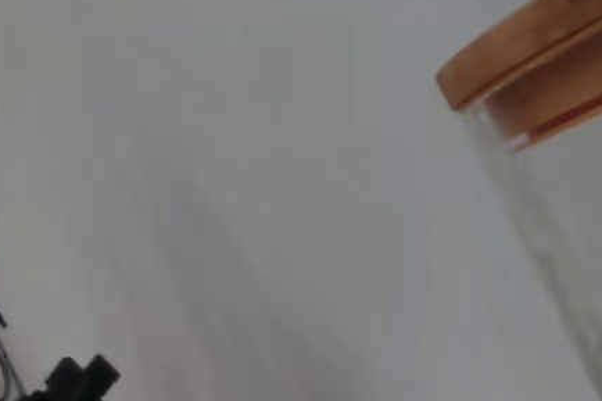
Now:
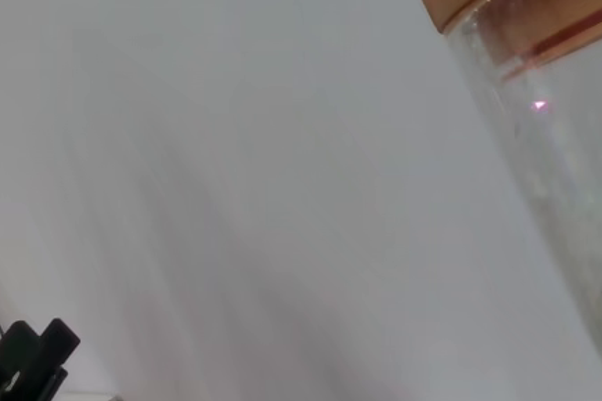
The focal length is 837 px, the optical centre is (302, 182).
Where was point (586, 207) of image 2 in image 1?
[587, 266]
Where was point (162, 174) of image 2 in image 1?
[183, 224]
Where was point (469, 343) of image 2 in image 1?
[485, 391]
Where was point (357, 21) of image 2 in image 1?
[373, 81]
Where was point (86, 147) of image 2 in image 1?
[108, 198]
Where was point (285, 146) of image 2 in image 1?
[303, 198]
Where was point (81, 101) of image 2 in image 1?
[103, 154]
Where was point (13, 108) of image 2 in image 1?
[36, 160]
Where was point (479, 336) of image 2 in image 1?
[494, 384]
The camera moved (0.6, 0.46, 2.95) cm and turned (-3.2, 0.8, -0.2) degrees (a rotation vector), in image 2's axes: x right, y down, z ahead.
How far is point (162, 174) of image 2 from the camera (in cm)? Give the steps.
Match in image 1: (183, 224)
Lens distortion: small
With the camera's turn undone = (183, 224) rotated by (3.2, -0.8, 0.2) degrees = (171, 177)
Shift in x = 171 - 162 = 9 px, too small to triangulate
Depth: about 112.0 cm
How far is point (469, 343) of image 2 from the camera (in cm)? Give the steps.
Match in image 1: (485, 391)
Lens distortion: small
With the camera's turn undone = (485, 391) rotated by (3.2, -0.8, 0.2) degrees = (470, 342)
Shift in x = 470 - 469 = 1 px, too small to triangulate
Depth: about 70.2 cm
